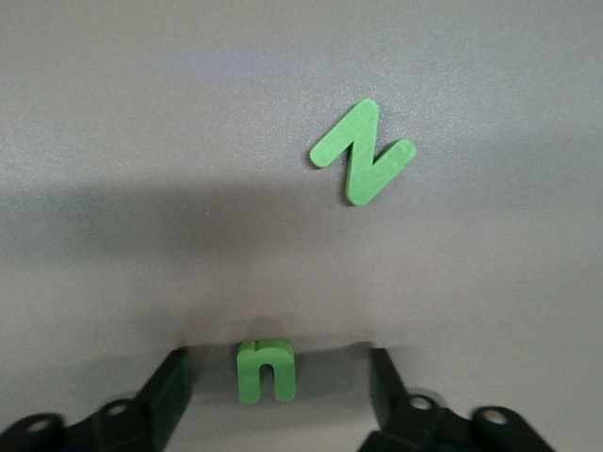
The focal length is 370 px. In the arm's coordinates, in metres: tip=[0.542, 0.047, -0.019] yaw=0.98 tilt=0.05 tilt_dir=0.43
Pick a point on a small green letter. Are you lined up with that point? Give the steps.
Small green letter: at (273, 352)
Where the gripper would land: (279, 360)
Gap right in the image: about -0.002 m
Gap up in the image: about 0.013 m
Image right, in the arm's axes = (cos(yaw), sin(yaw)) = (cos(0.98), sin(0.98)) = (0.557, 0.830)
Image up, in the arm's axes = (-sin(yaw), cos(yaw)) = (-0.830, 0.557)
Move = gap right * image right + gap up * image up = -0.002 * (0.557, 0.830) + 0.013 * (-0.830, 0.557) = (-0.012, 0.006) m
Target = tip + move = (0.542, 0.047) + (-0.012, 0.006) = (0.530, 0.053) m
Distance to move = sqrt((-0.012)^2 + 0.006^2) = 0.013 m
Lined up (within 0.02 m)? 0.013 < 0.02, so yes
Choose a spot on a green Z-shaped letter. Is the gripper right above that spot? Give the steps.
Green Z-shaped letter: at (369, 176)
Where the gripper would land: (279, 360)
Gap right in the image: about 0.034 m
Gap up in the image: about 0.082 m
Image right, in the arm's axes = (cos(yaw), sin(yaw)) = (cos(0.98), sin(0.98)) = (0.557, 0.830)
Image up, in the arm's axes = (-sin(yaw), cos(yaw)) = (-0.830, 0.557)
Move = gap right * image right + gap up * image up = 0.034 * (0.557, 0.830) + 0.082 * (-0.830, 0.557) = (-0.049, 0.074) m
Target = tip + move = (0.542, 0.047) + (-0.049, 0.074) = (0.493, 0.121) m
Distance to move = sqrt((-0.049)^2 + 0.074^2) = 0.089 m
Lined up (within 0.02 m)? 0.089 >= 0.02, so no
